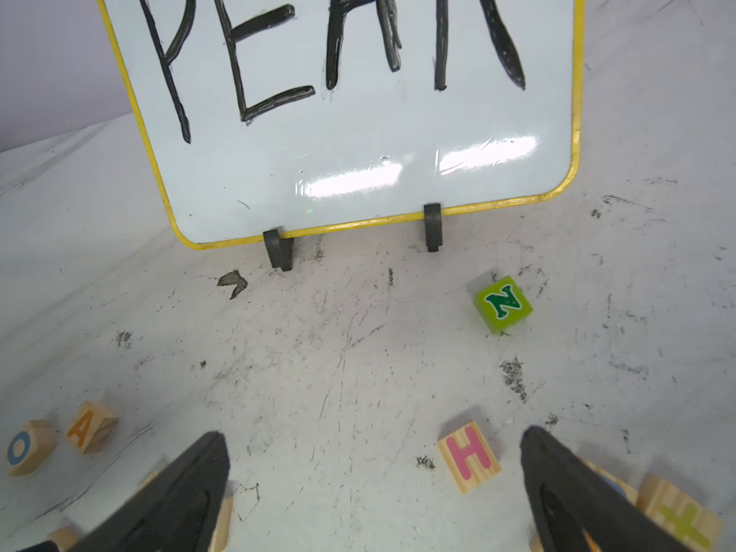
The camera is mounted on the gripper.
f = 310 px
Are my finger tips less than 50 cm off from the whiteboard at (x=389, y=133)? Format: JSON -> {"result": true}
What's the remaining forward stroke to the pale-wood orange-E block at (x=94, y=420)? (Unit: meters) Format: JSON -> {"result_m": 0.119}
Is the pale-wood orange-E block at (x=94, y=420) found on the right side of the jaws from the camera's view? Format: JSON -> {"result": false}
